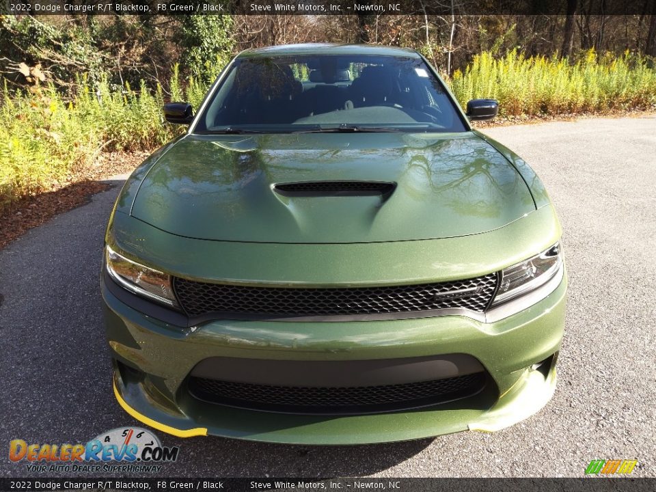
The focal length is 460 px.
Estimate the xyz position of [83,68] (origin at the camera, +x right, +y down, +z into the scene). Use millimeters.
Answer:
(-7002, -5082, 13297)

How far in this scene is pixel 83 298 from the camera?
3.21 m

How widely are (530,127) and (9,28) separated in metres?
14.1

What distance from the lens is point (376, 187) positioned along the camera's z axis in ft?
6.27

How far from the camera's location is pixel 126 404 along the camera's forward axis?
5.77 ft

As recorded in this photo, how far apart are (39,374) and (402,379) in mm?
1997

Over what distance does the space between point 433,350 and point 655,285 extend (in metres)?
2.69

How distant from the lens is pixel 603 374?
241 cm

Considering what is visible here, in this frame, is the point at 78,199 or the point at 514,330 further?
the point at 78,199

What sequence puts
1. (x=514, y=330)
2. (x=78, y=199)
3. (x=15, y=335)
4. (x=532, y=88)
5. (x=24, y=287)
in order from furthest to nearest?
(x=532, y=88), (x=78, y=199), (x=24, y=287), (x=15, y=335), (x=514, y=330)

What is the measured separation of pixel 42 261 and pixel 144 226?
267 centimetres

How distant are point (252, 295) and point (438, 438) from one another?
1116mm

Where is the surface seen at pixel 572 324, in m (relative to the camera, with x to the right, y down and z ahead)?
(1.51, 0.48, 2.87)

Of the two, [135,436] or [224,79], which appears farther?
[224,79]

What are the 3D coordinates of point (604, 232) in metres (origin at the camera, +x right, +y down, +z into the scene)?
(2.56, -0.12, 4.29)

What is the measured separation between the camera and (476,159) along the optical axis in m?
2.24

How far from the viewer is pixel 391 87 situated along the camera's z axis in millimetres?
3096

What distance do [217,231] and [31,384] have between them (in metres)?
1.52

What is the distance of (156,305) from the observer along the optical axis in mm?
1637

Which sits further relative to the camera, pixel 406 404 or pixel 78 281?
pixel 78 281

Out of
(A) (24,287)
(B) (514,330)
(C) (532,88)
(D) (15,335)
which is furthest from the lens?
(C) (532,88)

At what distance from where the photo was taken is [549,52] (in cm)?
2523

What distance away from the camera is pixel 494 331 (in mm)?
1567
